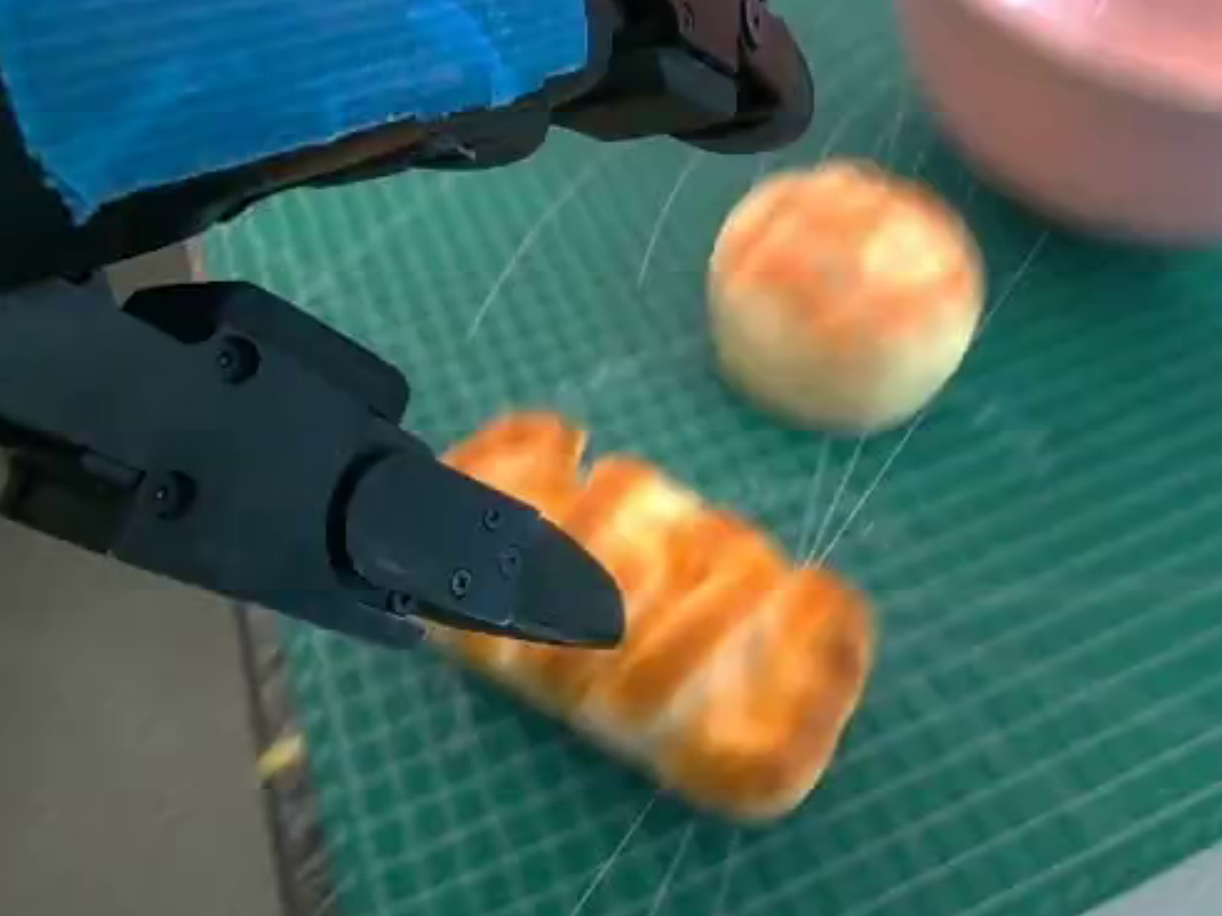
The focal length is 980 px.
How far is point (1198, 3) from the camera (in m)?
0.360
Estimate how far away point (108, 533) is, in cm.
7.7
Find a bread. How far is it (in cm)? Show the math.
Location: (727, 688)
Edge pixels: (569, 723), (701, 503)
Size in pixels = √((701 − 569)² + (723 − 503)²) = 257 px
Physical size ≈ 5.8 cm
Depth = focal length × physical size / size in pixels = 980 × 5.8 / 257 = 22.1 cm
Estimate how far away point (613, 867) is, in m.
0.220
